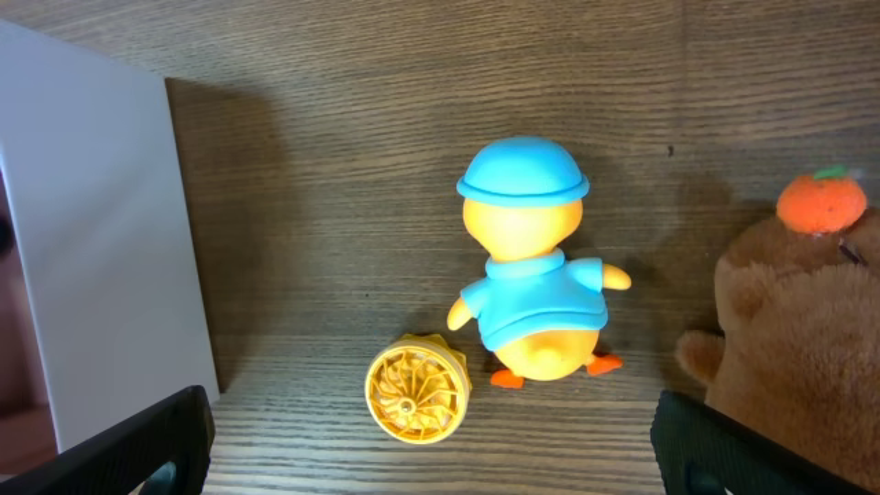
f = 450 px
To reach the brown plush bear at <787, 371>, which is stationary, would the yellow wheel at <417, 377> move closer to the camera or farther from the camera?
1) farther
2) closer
2) closer
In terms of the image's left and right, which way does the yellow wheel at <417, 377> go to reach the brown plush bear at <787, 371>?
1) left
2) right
2) right
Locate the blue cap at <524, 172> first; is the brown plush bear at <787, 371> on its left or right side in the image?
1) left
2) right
2) right
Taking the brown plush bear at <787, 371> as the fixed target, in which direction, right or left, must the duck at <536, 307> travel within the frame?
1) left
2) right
2) right
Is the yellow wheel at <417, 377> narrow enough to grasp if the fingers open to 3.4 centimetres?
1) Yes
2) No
2) No
